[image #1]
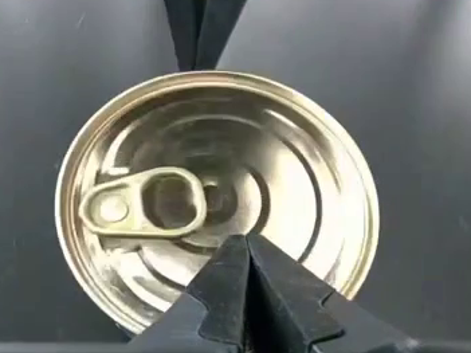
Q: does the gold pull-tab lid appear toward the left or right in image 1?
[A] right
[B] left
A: B
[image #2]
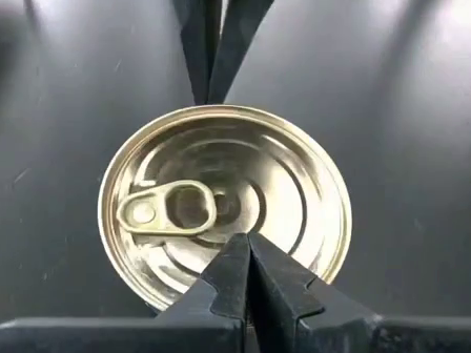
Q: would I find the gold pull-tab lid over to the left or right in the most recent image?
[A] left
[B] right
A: A
